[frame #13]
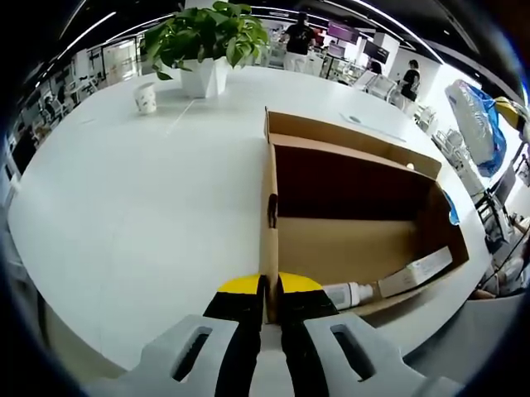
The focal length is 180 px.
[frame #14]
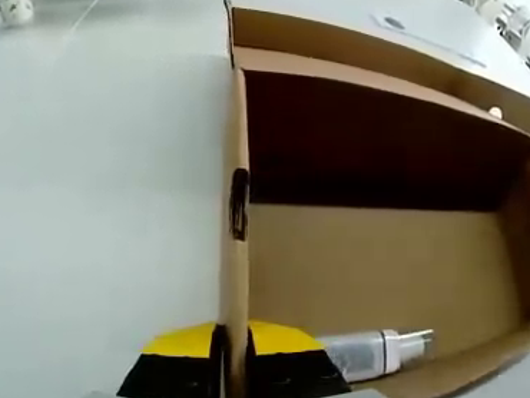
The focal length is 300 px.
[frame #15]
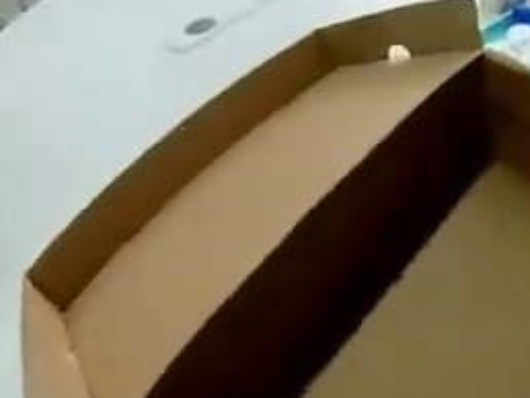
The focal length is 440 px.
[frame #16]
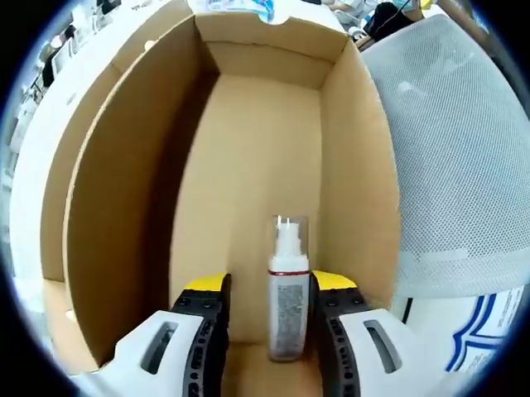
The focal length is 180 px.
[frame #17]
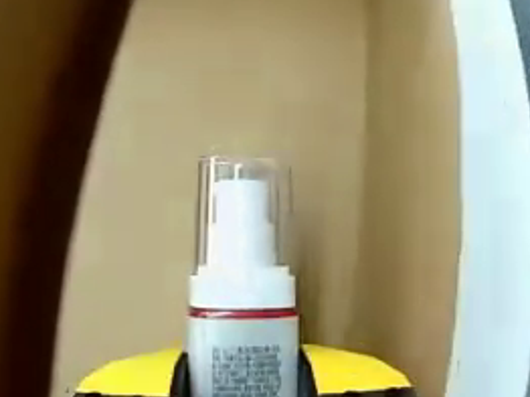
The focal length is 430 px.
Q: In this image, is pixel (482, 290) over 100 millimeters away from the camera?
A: yes
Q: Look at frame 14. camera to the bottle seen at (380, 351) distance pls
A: approx. 144 millimeters
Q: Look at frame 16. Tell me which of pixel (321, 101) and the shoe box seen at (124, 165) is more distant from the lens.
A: pixel (321, 101)
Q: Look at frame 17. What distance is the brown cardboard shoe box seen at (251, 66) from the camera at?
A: approx. 199 millimeters
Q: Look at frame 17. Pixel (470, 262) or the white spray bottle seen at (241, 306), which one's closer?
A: the white spray bottle seen at (241, 306)
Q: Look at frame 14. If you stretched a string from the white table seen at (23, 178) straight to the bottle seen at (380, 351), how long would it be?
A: approx. 273 millimeters
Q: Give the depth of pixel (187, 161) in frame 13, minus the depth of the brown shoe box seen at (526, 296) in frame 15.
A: 37 millimeters
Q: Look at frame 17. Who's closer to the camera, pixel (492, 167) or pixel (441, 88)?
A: pixel (441, 88)
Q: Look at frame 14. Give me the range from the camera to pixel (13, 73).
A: approx. 234 millimeters
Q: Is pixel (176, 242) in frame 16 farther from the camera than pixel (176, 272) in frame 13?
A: no
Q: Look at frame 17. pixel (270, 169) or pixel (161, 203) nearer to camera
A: pixel (270, 169)
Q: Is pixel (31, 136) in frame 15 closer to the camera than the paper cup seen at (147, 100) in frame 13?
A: no
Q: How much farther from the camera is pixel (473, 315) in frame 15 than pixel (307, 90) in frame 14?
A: 79 millimeters
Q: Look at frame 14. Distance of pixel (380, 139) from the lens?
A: approx. 180 millimeters
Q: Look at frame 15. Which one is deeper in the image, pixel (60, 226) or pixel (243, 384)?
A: pixel (60, 226)
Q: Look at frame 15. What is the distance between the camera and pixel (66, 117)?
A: approx. 450 millimeters
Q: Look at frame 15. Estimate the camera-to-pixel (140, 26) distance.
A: approx. 542 millimeters
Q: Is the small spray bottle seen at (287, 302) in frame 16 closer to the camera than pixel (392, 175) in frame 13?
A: yes
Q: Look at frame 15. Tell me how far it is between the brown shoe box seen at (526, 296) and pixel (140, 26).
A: approx. 546 millimeters
